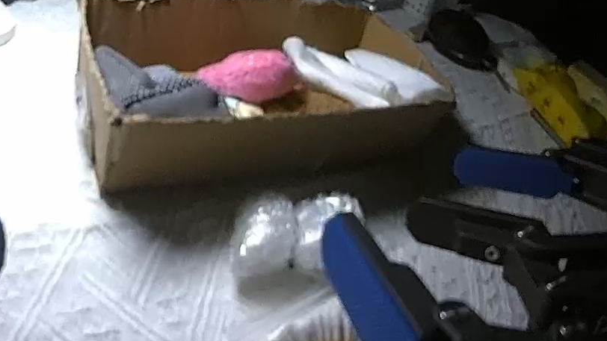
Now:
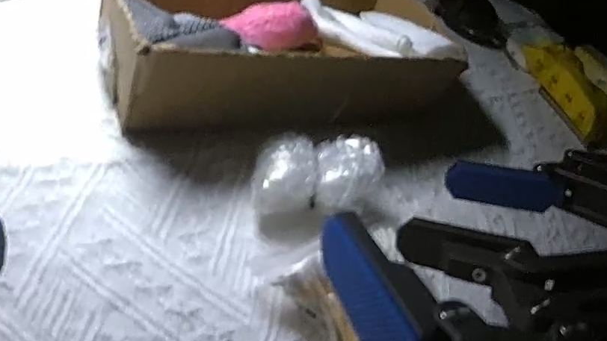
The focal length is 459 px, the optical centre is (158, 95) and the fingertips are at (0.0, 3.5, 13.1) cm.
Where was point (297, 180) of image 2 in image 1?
[275, 244]
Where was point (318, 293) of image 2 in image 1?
out of view
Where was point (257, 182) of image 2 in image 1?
[235, 247]
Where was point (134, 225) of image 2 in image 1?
[112, 292]
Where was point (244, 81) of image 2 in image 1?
[222, 144]
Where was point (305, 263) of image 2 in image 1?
[281, 331]
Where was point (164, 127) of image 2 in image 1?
[143, 186]
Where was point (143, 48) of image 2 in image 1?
[115, 120]
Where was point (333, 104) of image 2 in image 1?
[316, 155]
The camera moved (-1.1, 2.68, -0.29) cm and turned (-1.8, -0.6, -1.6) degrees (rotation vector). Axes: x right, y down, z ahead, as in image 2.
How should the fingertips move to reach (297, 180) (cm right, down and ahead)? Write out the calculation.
In image 1: (275, 244)
Lens distortion: too large to triangulate
Depth ≈ 21.9 cm
Right of the camera ≈ 6.9 cm
Down from the camera ≈ 4.2 cm
Offset = (right, down, depth) - fingertips = (6.9, 4.2, 21.9) - (0.0, 3.5, 13.1) = (6.9, 0.7, 8.8) cm
Is that point where the fingertips would close? no
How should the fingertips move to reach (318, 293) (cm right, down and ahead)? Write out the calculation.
In image 1: out of view, so can't triangulate
Depth ≈ 18.2 cm
Right of the camera ≈ 7.1 cm
Down from the camera ≈ 8.8 cm
Offset = (right, down, depth) - fingertips = (7.1, 8.8, 18.2) - (0.0, 3.5, 13.1) = (7.1, 5.3, 5.1) cm
Is that point where the fingertips would close? no
